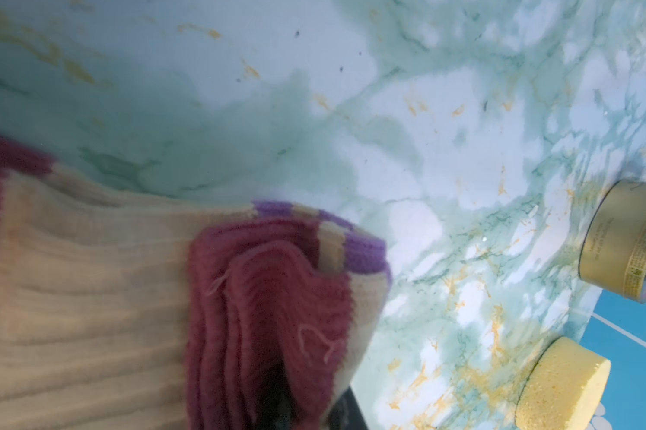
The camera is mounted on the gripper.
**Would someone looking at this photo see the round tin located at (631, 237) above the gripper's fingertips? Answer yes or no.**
Yes.

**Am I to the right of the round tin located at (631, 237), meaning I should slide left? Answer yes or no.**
no

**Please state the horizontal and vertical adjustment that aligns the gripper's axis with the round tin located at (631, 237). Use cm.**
Move the gripper 26.2 cm right and 3.3 cm down.

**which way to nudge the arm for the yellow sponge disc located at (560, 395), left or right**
Easy: right.

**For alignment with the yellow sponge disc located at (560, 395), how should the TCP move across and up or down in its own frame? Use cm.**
You'd move 22.5 cm right and 16.3 cm down.

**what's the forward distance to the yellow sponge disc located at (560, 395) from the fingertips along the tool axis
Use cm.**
That'd be 9.5 cm.

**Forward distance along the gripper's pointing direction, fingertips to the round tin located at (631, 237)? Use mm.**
Roughly 133 mm ahead of the tips.

